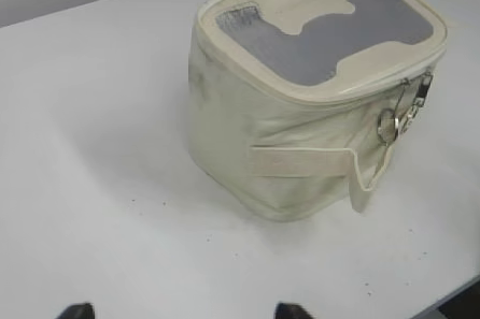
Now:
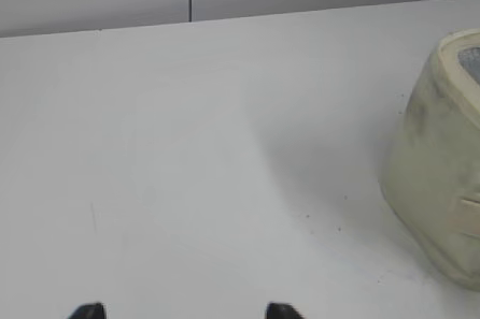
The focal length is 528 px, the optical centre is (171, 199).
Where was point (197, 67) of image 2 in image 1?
out of view
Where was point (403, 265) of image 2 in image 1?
[225, 219]
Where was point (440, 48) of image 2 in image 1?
[200, 18]
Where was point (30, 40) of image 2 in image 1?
out of view
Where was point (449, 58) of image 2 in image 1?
[209, 25]
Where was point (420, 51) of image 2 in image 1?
[193, 24]
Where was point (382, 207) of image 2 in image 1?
[196, 172]
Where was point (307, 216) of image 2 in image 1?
[133, 199]
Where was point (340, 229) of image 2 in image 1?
[165, 202]
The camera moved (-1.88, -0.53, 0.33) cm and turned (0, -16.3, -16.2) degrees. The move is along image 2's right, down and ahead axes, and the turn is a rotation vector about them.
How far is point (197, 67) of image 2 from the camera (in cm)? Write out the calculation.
Same point in image 1: out of view, so can't triangulate
Depth by eye ≈ 62.7 cm
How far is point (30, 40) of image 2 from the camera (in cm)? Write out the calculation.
Same point in image 1: out of view, so can't triangulate
Depth by eye ≈ 68.0 cm
